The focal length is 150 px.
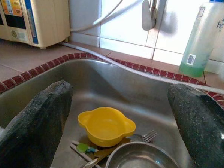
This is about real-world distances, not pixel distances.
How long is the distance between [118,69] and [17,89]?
10.12 inches

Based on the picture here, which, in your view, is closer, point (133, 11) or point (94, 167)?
point (94, 167)

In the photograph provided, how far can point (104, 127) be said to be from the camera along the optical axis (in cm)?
39.3

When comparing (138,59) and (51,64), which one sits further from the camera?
(138,59)

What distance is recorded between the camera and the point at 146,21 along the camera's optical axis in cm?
36.8

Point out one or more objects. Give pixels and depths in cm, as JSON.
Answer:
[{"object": "fork", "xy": [143, 136], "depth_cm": 40.9}, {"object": "steel bowl", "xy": [141, 159], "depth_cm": 34.4}, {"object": "yellow bowl", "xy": [106, 125], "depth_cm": 40.1}]

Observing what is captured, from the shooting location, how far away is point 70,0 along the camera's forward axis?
0.50 m

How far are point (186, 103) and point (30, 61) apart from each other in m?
0.41

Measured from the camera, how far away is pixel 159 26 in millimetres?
428

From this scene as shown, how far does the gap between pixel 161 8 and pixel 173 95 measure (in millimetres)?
386

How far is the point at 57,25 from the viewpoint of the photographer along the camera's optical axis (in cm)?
45.1

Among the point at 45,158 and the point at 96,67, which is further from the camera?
the point at 96,67

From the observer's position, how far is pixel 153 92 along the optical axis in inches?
16.53

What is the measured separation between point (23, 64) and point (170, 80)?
14.68 inches

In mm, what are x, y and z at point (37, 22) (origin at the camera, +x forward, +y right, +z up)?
(392, -197, 163)

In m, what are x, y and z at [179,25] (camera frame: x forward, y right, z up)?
(0.408, 0.185, 0.160)

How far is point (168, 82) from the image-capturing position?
374 millimetres

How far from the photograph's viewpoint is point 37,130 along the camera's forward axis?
0.190 feet
